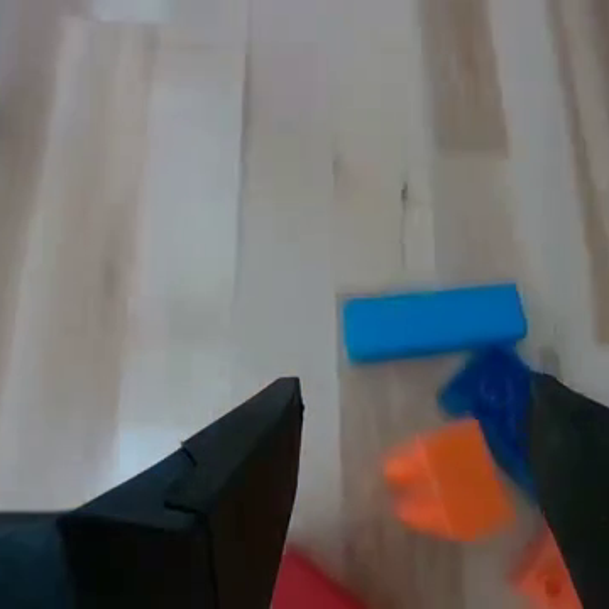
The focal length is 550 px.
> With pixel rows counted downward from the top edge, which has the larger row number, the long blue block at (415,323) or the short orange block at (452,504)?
the short orange block
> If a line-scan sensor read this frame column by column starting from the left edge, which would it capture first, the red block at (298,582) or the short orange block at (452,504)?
the red block
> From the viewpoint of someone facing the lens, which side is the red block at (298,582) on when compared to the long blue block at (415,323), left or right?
right
